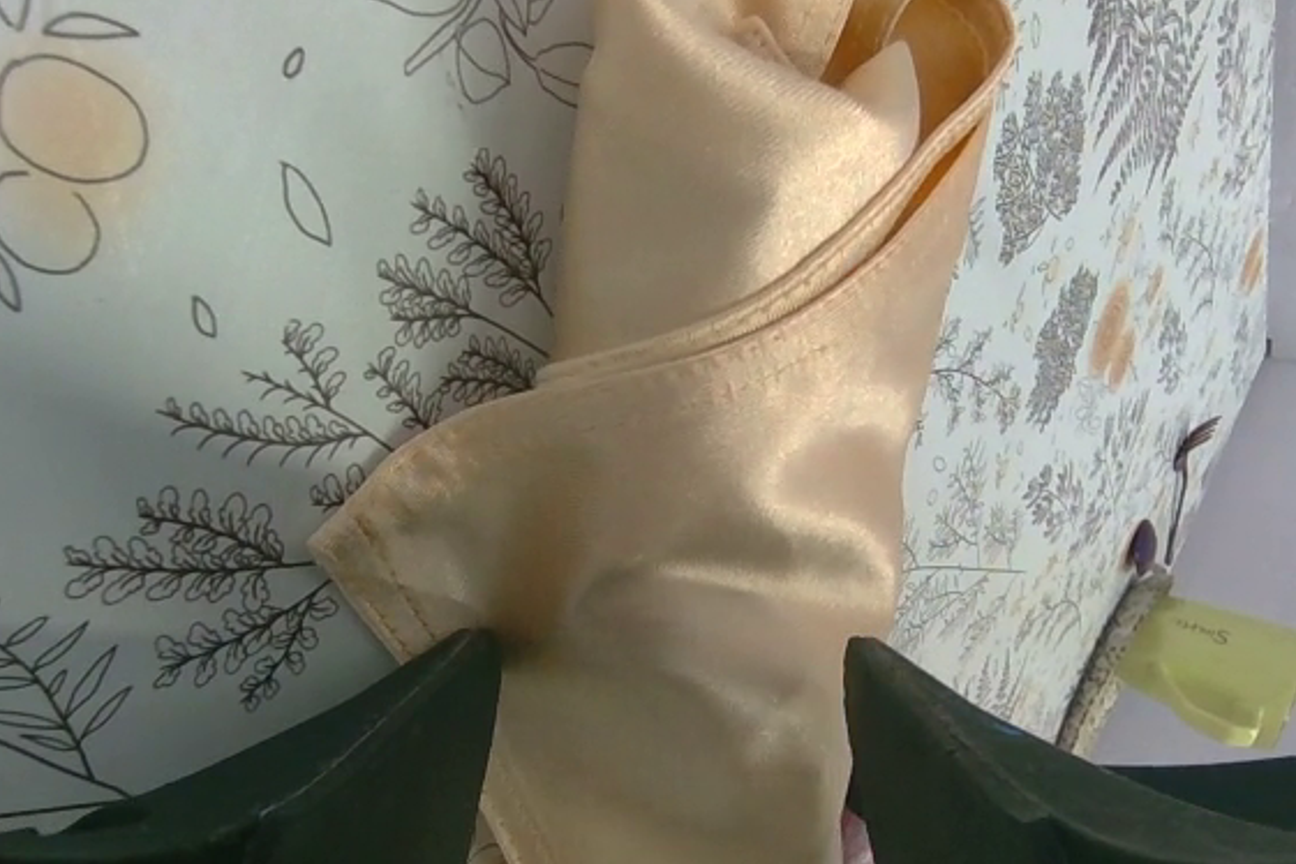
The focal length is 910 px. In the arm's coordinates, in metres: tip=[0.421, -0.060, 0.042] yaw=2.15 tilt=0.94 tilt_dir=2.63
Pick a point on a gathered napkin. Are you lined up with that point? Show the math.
Gathered napkin: pixel (668, 523)
Where the gripper would land if lowered vertically: (664, 653)
Gap right in the picture ~ -0.004 m
Gap up in the picture ~ 0.027 m
Picture right, in the arm's axes = (cos(yaw), sin(yaw)) = (cos(2.15), sin(2.15)) = (-0.547, 0.837)
Picture up, in the arm's axes = (-sin(yaw), cos(yaw)) = (-0.837, -0.547)
Move = gap right * picture right + gap up * picture up = -0.004 * (-0.547, 0.837) + 0.027 * (-0.837, -0.547) = (-0.020, -0.018) m
New position = tip + move = (0.421, -0.060) + (-0.020, -0.018) = (0.401, -0.078) m
Distance to move = sqrt((-0.020)**2 + (-0.018)**2) = 0.027 m
Lined up (within 0.02 m)? 0.027 >= 0.02, so no
